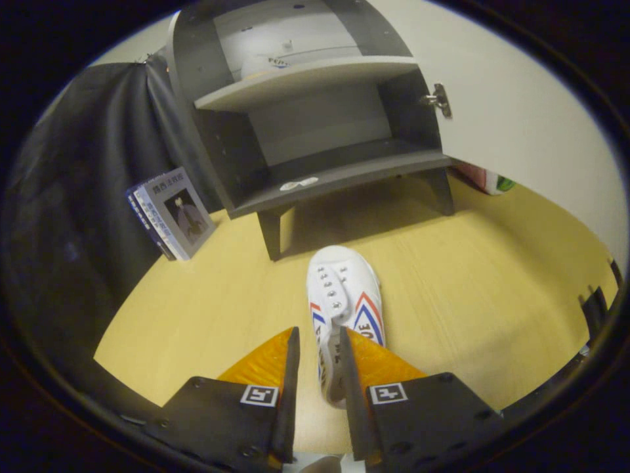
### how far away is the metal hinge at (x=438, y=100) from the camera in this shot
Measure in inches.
Approx. 7.7 inches.

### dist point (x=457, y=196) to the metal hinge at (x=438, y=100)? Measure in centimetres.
Approx. 24.5 centimetres.

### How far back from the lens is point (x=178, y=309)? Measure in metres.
Approx. 0.330 metres.

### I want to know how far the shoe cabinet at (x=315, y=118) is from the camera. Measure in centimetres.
Approx. 50.0 centimetres.

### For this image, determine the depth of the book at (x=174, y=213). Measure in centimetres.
Approx. 47.4 centimetres.

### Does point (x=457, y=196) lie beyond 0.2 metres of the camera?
Yes.

